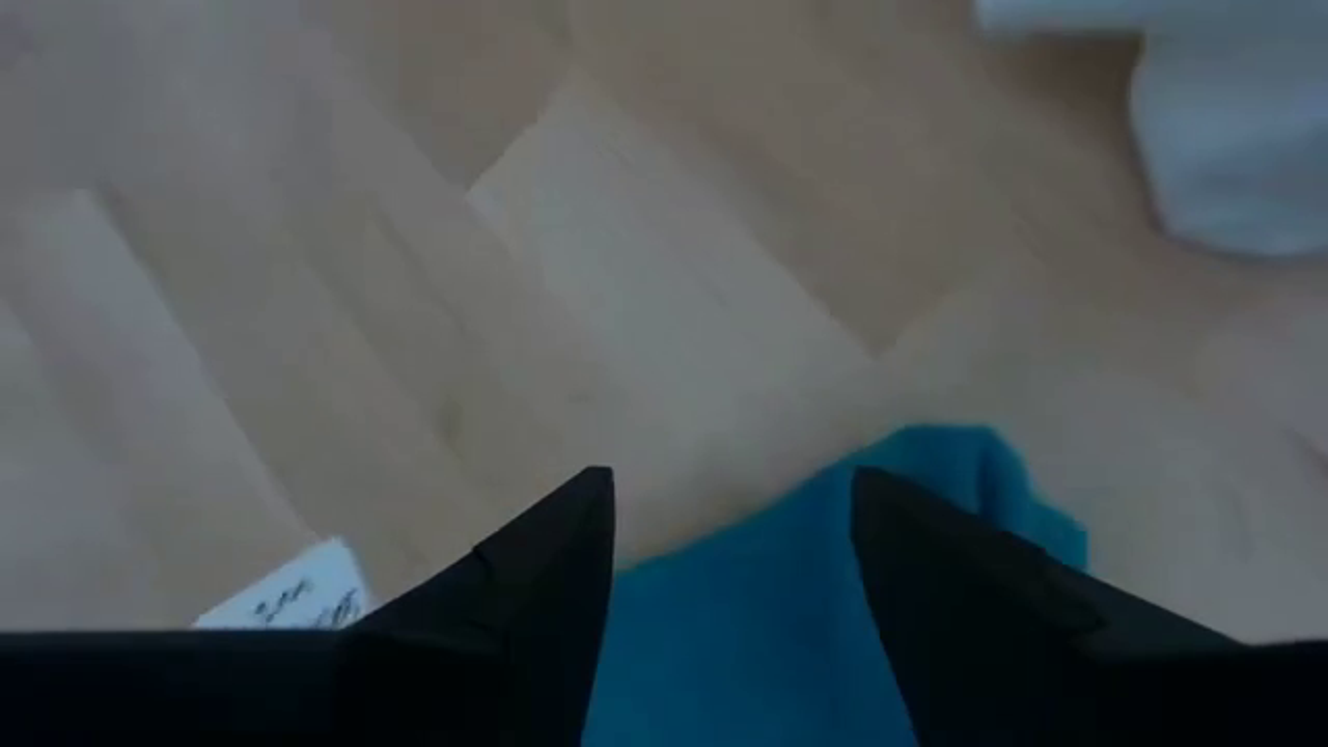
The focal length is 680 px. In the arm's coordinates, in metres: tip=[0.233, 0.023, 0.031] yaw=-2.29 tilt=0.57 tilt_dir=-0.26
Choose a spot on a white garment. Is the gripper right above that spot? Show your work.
White garment: pixel (1229, 96)
Going straight down, the gripper lands at: (766, 488)
Error right in the picture ≈ 0.092 m
Error up in the picture ≈ 0.076 m
Picture right, in the arm's axes = (cos(yaw), sin(yaw)) = (cos(-2.29), sin(-2.29)) = (-0.659, -0.752)
Picture up, in the arm's axes = (-sin(yaw), cos(yaw)) = (0.752, -0.659)
Move = error right × picture right + error up × picture up = 0.092 × (-0.659, -0.752) + 0.076 × (0.752, -0.659) = (-0.003, -0.119) m
Target = tip + move = (0.233, 0.023) + (-0.003, -0.119) = (0.230, -0.096) m
Length of the move = √((-0.003)² + (-0.119)²) = 0.119 m
Lined up (within 0.02 m)? 0.119 ≥ 0.02, so no
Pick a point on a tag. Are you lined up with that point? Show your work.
Tag: pixel (312, 594)
Going straight down, the gripper lands at: (766, 488)
Error right in the picture ≈ -0.114 m
Error up in the picture ≈ -0.027 m
Picture right, in the arm's axes = (cos(yaw), sin(yaw)) = (cos(-2.29), sin(-2.29)) = (-0.659, -0.752)
Picture up, in the arm's axes = (-sin(yaw), cos(yaw)) = (0.752, -0.659)
Move = error right × picture right + error up × picture up = -0.114 × (-0.659, -0.752) + (-0.027) × (0.752, -0.659) = (0.055, 0.104) m
Target = tip + move = (0.233, 0.023) + (0.055, 0.104) = (0.288, 0.127) m
Length of the move = √(0.055² + 0.104²) = 0.118 m
Lined up (within 0.02 m)? 0.118 ≥ 0.02, so no
